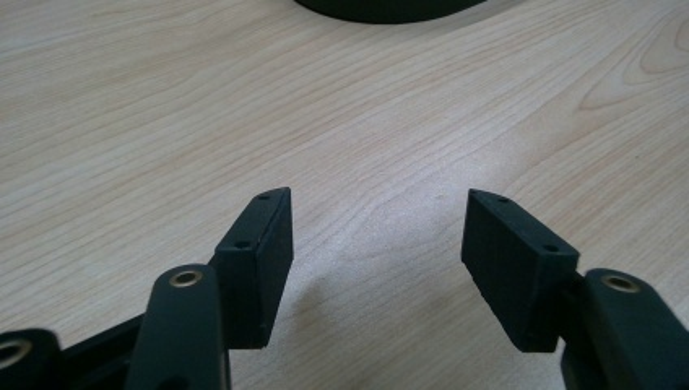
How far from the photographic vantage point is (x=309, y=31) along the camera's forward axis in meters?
0.20

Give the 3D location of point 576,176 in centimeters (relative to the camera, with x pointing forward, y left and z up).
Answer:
(13.8, -9.2, 0.7)

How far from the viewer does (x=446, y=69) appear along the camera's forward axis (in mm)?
178

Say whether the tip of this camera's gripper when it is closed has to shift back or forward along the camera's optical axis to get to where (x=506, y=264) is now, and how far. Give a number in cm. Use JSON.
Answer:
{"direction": "back", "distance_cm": 3.5}

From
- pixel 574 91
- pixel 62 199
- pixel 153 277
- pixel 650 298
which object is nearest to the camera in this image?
pixel 650 298

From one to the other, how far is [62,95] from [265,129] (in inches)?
4.46

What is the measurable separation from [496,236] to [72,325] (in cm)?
13.3

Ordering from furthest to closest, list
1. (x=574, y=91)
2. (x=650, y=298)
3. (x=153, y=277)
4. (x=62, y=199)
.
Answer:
(x=574, y=91) → (x=62, y=199) → (x=153, y=277) → (x=650, y=298)

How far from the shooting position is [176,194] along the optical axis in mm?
143

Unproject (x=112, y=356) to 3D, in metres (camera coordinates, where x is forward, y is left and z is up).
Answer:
(0.062, 0.041, -0.029)

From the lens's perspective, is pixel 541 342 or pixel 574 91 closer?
pixel 541 342

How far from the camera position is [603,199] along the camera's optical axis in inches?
5.21

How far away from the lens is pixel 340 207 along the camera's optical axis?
0.445ft

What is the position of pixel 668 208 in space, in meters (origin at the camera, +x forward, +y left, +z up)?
(0.129, -0.120, -0.005)

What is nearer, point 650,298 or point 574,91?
point 650,298

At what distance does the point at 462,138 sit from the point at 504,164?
0.02 meters

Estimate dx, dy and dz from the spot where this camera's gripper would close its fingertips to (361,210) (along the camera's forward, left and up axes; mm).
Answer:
(22, 4, 1)

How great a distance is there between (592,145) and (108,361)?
176 millimetres

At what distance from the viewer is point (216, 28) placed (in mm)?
208

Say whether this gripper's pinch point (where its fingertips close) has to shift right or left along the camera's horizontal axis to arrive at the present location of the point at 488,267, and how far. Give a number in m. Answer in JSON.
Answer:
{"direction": "right", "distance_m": 0.025}

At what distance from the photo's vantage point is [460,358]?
104 millimetres

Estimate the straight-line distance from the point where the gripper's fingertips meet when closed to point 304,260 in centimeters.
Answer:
3.2

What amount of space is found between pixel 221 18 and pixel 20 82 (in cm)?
11.3

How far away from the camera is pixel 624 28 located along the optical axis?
190 mm

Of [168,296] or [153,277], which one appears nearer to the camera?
[168,296]

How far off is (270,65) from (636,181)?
0.17m

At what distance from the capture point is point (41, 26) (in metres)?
0.22
